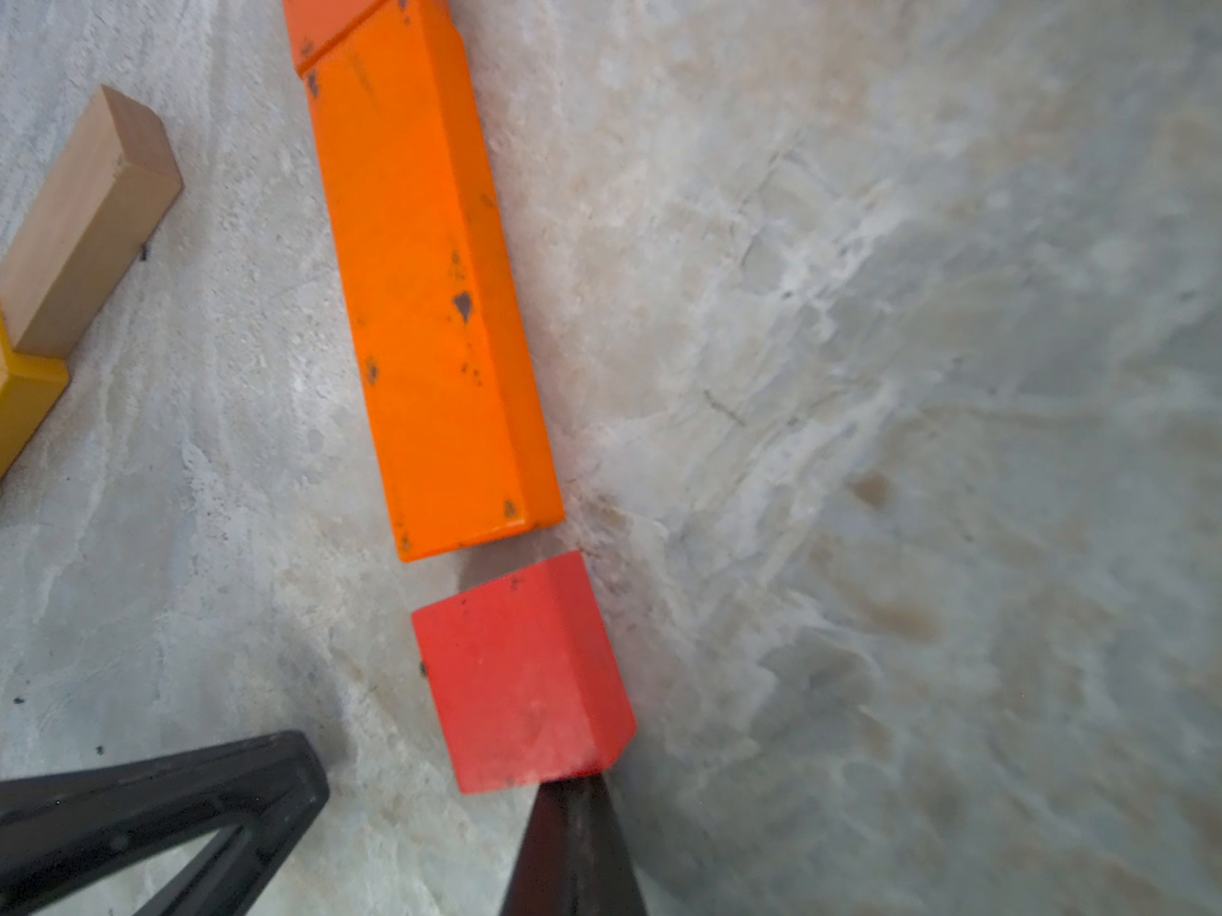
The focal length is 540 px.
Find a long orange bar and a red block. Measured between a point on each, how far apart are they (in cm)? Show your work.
Long orange bar: at (433, 295), depth ≈ 9.2 cm
Red block: at (521, 672), depth ≈ 8.7 cm
Gap across the image ≈ 6.0 cm
Depth gap = 9.2 - 8.7 = 0.5 cm
Straight-line distance = sqrt(gap across the image^2 + depth gap^2) = sqrt(6.0^2 + 0.5^2) = 6.0 cm
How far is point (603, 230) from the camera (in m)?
0.095
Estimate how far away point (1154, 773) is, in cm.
6.6
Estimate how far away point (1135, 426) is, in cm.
6.6
